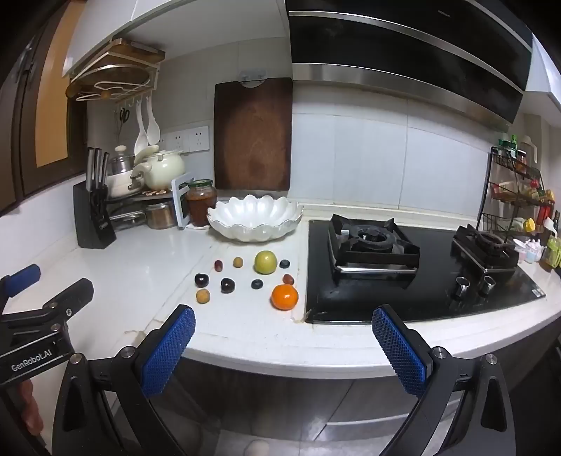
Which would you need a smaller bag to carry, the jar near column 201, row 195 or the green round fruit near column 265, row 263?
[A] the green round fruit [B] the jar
[A] the green round fruit
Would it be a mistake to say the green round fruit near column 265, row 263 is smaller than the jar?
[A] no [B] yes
[A] no
